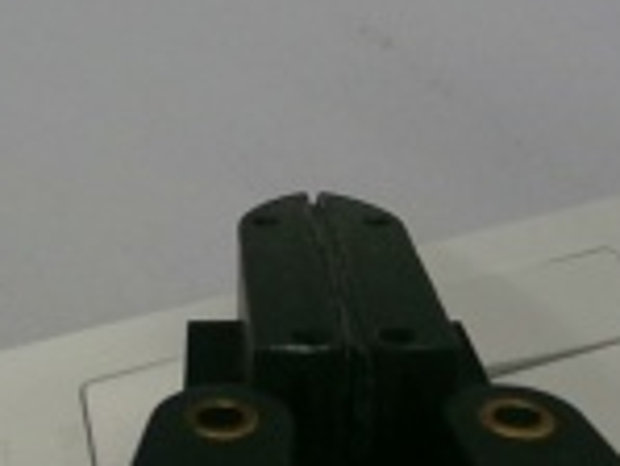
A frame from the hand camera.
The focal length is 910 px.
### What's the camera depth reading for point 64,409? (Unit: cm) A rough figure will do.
11

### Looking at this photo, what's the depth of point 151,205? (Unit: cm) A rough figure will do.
16

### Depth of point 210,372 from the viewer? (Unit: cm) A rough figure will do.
9

